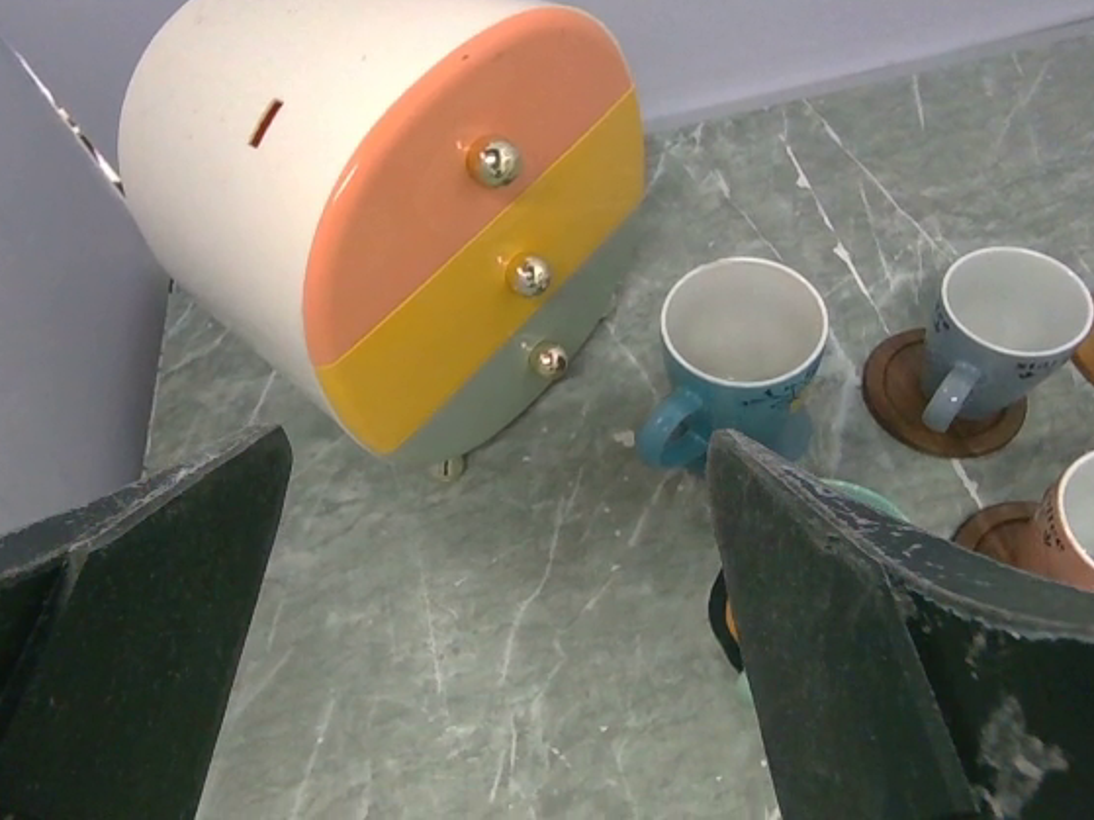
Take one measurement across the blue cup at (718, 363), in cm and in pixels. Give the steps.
True size ≈ 7.0 cm
Opposite edges: (664, 353), (808, 382)
Apparent size = √((808 − 664)² + (382 − 353)²) = 147 px
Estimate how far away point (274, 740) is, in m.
0.41
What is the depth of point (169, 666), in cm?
10.8
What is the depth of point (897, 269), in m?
0.52
